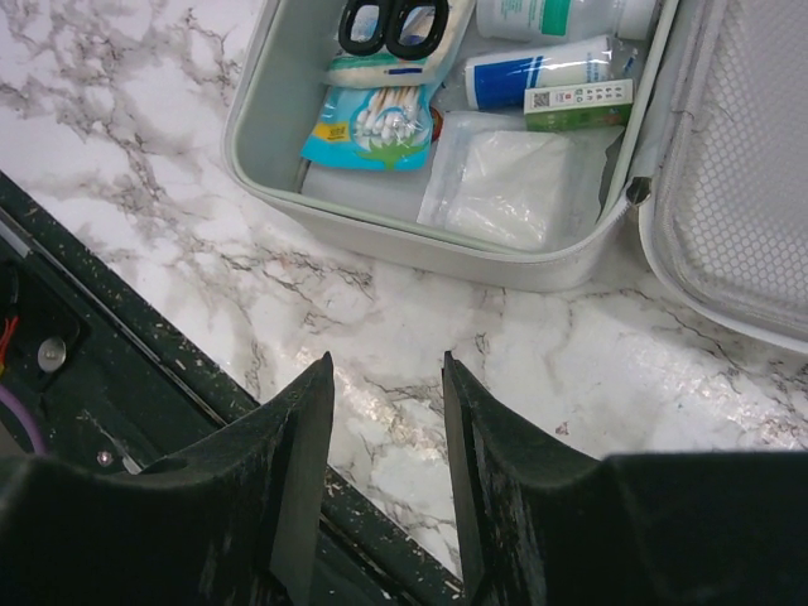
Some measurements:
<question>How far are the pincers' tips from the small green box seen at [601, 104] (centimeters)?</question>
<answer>20.3</answer>
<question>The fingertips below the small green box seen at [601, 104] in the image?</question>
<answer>yes</answer>
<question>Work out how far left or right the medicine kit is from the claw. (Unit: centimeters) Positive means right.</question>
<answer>13.0</answer>
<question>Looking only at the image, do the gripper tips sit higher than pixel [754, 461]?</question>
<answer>yes</answer>
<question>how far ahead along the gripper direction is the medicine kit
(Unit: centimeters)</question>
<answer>9.5</answer>
